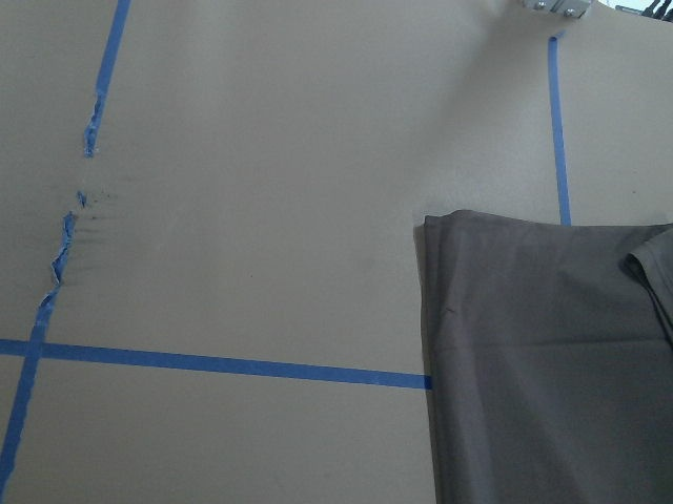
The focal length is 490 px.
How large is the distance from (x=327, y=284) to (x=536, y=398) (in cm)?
18.3

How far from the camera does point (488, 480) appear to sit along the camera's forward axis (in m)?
0.349

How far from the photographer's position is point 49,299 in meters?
0.335

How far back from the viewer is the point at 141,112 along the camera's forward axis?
38.9 cm

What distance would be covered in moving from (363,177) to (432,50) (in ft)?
0.507

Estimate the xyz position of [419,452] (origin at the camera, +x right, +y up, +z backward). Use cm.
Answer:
(5.9, -14.1, -34.9)

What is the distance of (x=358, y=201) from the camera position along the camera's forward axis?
400 mm

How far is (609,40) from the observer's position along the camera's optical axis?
508mm

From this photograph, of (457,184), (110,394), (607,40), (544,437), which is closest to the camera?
(110,394)

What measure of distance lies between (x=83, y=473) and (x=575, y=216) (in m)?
0.429

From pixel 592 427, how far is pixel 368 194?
25.2 cm

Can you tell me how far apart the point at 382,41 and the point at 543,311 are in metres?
0.280

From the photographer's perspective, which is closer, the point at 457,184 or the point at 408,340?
the point at 408,340

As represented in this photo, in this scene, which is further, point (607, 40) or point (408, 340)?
point (607, 40)

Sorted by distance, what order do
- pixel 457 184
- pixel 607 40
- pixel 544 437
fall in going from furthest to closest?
pixel 607 40 > pixel 457 184 > pixel 544 437

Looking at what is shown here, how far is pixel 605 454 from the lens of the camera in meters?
0.371

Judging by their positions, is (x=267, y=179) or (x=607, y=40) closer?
(x=267, y=179)

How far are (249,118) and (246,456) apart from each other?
10.25 inches

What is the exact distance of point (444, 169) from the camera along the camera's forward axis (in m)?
0.424

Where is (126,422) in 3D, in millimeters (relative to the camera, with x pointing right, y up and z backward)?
(-138, -111, -321)

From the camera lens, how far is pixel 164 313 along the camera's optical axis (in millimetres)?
346

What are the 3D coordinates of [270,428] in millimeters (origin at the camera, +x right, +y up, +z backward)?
(-46, -120, -336)

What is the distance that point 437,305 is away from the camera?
38.2 cm
